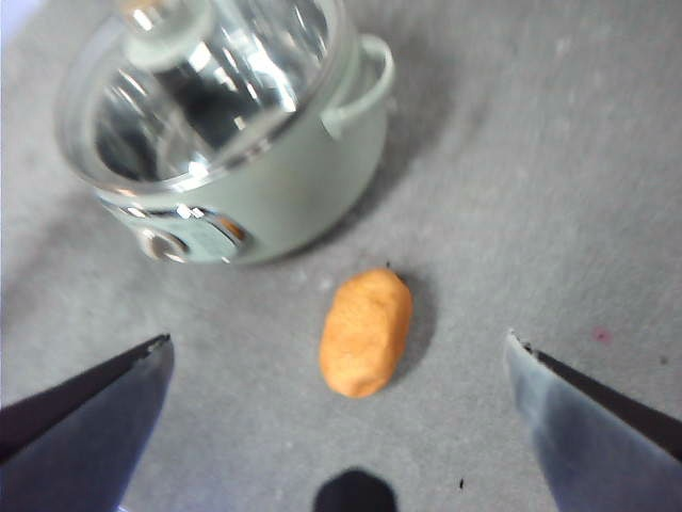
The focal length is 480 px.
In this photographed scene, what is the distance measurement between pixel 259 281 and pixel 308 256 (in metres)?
0.049

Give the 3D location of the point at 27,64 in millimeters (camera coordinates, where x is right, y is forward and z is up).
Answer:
(-471, 702, 278)

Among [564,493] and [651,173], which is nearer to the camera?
[564,493]

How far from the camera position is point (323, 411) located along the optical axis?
356mm

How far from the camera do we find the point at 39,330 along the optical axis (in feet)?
1.545

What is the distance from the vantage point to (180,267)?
0.454m

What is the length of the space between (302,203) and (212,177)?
0.237 ft

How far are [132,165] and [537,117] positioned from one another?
341 mm

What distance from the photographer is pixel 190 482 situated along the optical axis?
1.189ft

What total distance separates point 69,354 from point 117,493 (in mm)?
405

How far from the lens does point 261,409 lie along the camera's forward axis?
0.370 m

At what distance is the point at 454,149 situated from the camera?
416 millimetres

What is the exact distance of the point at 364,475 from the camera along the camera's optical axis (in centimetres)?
32.8

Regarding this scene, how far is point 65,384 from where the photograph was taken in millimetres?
96

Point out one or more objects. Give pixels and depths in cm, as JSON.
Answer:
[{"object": "potato", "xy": [367, 333], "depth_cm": 31.5}]

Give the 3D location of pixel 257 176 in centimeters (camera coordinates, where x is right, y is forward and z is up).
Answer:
(-6.1, 31.8, 5.2)

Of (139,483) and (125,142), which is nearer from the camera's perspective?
(139,483)

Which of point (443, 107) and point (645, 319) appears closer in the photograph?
point (645, 319)
